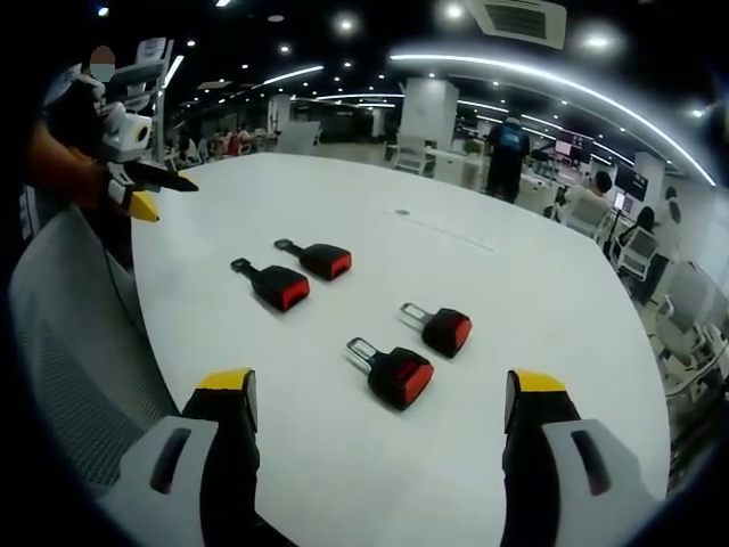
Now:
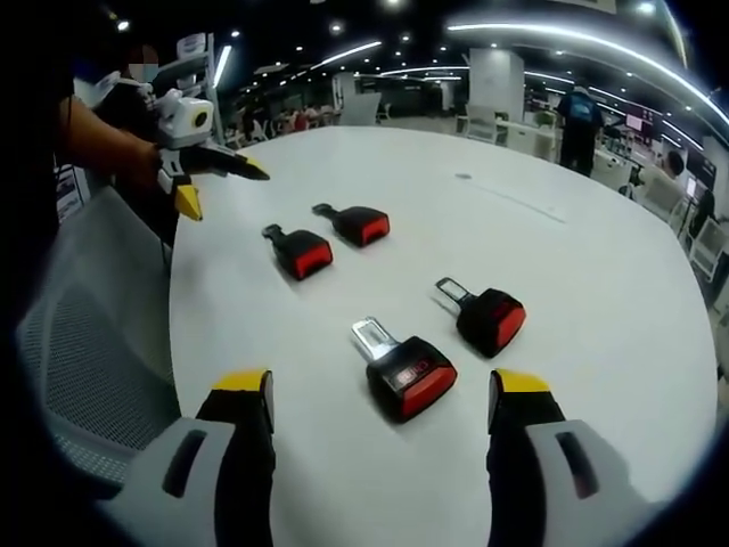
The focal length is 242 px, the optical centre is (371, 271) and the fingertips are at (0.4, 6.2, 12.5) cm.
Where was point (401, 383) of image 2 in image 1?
[400, 379]
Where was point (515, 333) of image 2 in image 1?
[465, 339]
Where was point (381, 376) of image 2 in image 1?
[381, 377]
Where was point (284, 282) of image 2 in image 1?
[268, 312]
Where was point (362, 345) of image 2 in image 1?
[355, 359]
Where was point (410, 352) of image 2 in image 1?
[400, 357]
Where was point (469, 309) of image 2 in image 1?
[430, 325]
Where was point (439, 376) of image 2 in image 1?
[423, 372]
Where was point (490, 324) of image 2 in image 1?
[449, 333]
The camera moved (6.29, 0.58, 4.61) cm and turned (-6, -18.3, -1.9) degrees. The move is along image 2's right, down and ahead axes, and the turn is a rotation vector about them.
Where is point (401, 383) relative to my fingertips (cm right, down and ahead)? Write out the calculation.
In image 1: (400, 379)
Lens distortion: small
Without the rotation = (400, 379) rotated by (6, 18.3, 1.9) degrees = (478, 360)
Shift in x = 478 − 401 = 77 px
Pixels from centre = 478 − 371 = 107 px
Depth = (focal length × move right − pixels from centre × move ahead) / shift = (242 × 6.29 − 107 × 4.61) / 77 = (1522.18 − 493.27) / 77 = 1028.91 / 77 = 13.4 cm
Right of the camera ≈ 1.8 cm
Down from the camera ≈ 6.8 cm
Offset = (right, down, depth) − fingertips = (1.8, 6.8, 13.4) − (0.4, 6.2, 12.5) = (1.4, 0.6, 0.9) cm
Would closing now pinch that exact spot? maybe
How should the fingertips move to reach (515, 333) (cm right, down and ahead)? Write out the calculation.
In image 1: (465, 339)
Lens distortion: too large to triangulate
Depth by eye ≈ 17.1 cm
Right of the camera ≈ 11.9 cm
Down from the camera ≈ 5.2 cm
Offset = (right, down, depth) − fingertips = (11.9, 5.2, 17.1) − (0.4, 6.2, 12.5) = (11.5, -1.0, 4.6) cm
Would closing now pinch that exact spot? no
